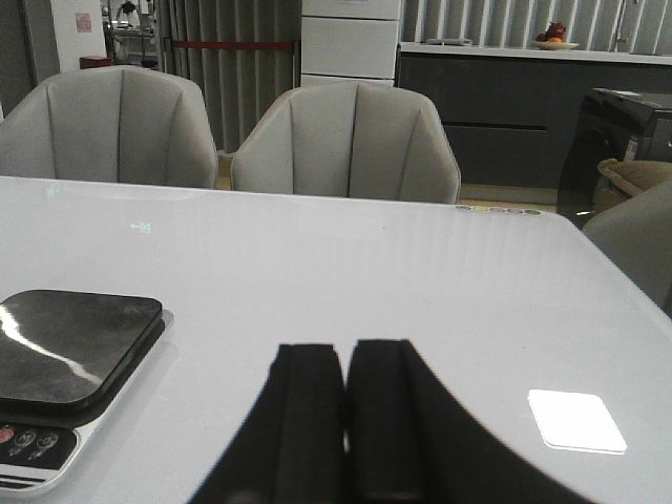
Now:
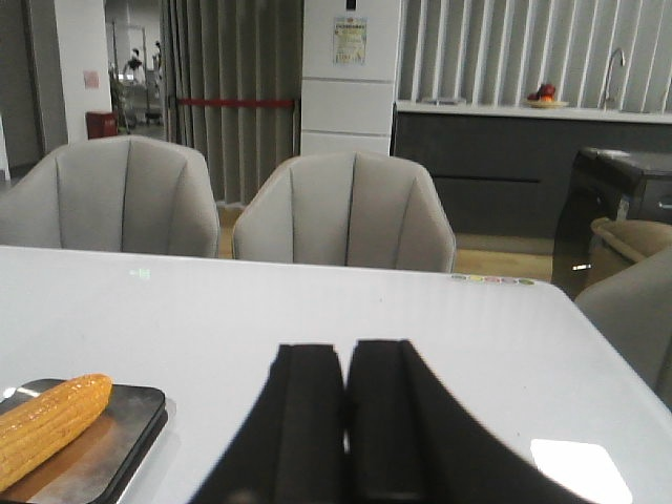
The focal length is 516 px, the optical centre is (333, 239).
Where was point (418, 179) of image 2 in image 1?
[423, 110]
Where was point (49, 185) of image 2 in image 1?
[41, 115]
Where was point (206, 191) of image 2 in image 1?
[203, 123]
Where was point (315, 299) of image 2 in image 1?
[316, 226]
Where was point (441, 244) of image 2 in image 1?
[446, 177]
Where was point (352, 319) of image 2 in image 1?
[353, 244]
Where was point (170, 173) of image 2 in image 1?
[166, 104]
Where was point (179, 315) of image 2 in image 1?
[176, 239]
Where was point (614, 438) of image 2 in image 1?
[621, 352]
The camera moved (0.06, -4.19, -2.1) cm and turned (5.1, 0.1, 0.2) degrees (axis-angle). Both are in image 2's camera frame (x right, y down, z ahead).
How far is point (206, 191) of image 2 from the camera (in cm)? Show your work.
Same point in image 1: (203, 123)
Lens distortion: small
With the camera's turn undone = (203, 123) rotated by (-5.1, -0.1, -0.2) degrees = (204, 171)
Parallax in y = 171 - 191 = -20 px
Pixels from centre = 171 - 239 = -68 px
Depth = (focal length * move down - pixels from centre * move ahead) / parallax = (516 * (-4.19) - (-68) * (-2.1)) / (-20) = (-2162.04 - 142.8) / (-20) = -2304.84 / (-20) = 115.2 cm
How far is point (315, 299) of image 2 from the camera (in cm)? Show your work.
Same point in image 1: (316, 226)
Lens distortion: small
With the camera's turn undone = (316, 226) rotated by (-5.1, -0.1, -0.2) degrees = (315, 272)
Parallax in y = 272 - 299 = -27 px
Pixels from centre = 272 - 239 = 33 px
Depth = (focal length * move down - pixels from centre * move ahead) / parallax = (516 * (-4.19) - 33 * (-2.1)) / (-27) = (-2162.04 - (-69.3)) / (-27) = -2092.74 / (-27) = 77.5 cm
